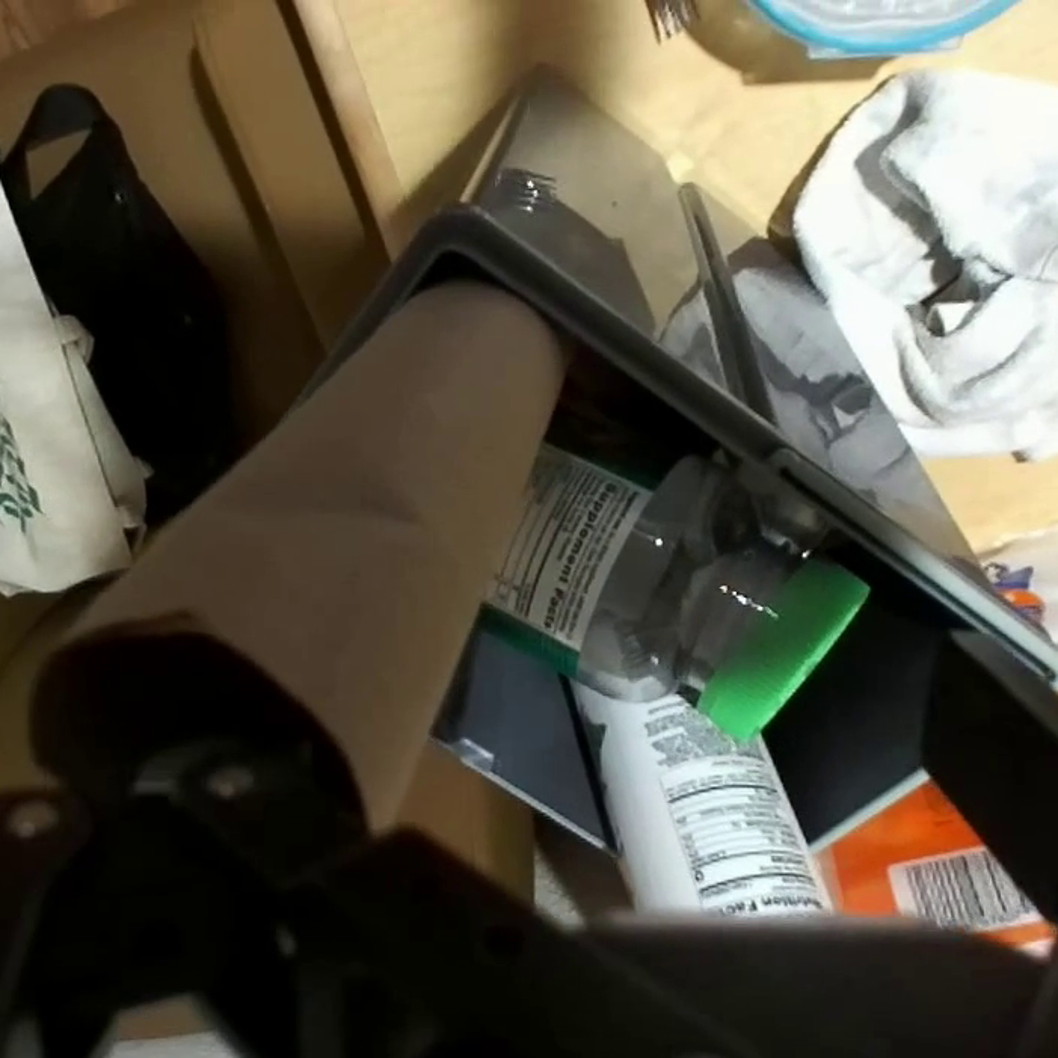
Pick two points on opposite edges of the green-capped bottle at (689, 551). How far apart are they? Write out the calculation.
Actual span ≈ 7.2 cm
Opposite edges: (619, 698), (728, 471)
Span in the image = √((728 − 619)² + (698 − 471)²) = 252 px
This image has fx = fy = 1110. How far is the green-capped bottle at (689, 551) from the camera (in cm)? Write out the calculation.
Distance from the camera = focal length × actual span / span in the image = 1110 × 7.2 / 252 = 31.7 cm
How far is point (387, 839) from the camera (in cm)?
9.8
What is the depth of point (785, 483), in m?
0.296
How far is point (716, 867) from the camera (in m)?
0.281
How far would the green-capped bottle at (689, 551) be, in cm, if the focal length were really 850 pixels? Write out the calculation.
Distance from the camera = focal length × actual span / span in the image = 850 × 7.2 / 252 = 24.3 cm
